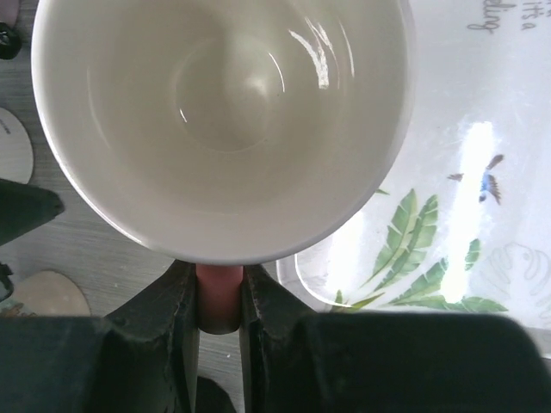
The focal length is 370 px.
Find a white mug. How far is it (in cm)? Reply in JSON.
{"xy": [225, 105], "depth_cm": 11.9}
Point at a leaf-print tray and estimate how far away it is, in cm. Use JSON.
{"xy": [468, 240], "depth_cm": 24.4}
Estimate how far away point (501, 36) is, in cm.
21.3
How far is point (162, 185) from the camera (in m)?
0.099
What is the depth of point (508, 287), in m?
0.242
